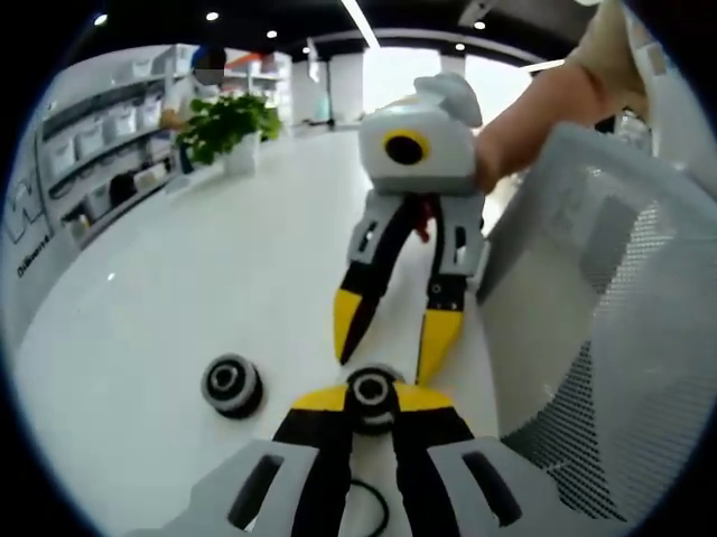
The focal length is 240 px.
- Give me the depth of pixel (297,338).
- About 6.7in from the camera.
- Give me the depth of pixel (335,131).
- About 65.5in from the camera.
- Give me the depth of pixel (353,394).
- About 4.6in from the camera.
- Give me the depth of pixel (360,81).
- About 143.8in from the camera.
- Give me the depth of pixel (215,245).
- About 11.4in from the camera.
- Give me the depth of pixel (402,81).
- About 140.1in from the camera.
